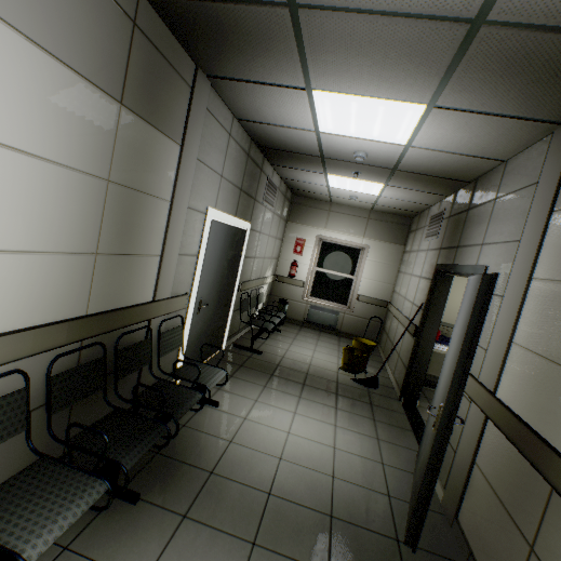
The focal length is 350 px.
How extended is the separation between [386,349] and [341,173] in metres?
4.06

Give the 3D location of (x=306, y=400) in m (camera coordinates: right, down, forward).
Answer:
(0.34, 1.62, 4.65)

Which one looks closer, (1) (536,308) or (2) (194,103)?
(1) (536,308)

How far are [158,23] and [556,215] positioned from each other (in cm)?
313

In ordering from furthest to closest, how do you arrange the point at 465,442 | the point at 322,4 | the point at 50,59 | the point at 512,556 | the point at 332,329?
the point at 332,329 → the point at 465,442 → the point at 512,556 → the point at 322,4 → the point at 50,59

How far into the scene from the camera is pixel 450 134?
10.8 ft

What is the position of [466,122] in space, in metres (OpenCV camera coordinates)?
(1.57, -1.33, 3.00)

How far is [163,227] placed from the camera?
3.12 metres

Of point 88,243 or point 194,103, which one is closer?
point 88,243

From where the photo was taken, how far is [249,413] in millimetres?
3934

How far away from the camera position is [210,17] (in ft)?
7.48

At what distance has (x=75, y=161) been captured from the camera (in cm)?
198

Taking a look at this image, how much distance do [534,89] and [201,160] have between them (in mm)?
2750

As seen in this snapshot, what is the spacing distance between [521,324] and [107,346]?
125 inches

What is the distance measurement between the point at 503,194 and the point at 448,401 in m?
2.32

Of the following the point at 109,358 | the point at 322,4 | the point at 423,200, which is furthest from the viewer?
the point at 423,200

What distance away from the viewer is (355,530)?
102 inches

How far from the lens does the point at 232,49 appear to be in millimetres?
2606

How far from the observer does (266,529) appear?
239 cm

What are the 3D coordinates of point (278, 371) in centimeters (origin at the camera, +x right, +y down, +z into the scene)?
(-5, 145, 549)

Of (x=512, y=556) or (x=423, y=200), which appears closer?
(x=512, y=556)

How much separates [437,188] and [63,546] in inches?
226

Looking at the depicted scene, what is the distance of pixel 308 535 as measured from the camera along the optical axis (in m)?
2.43
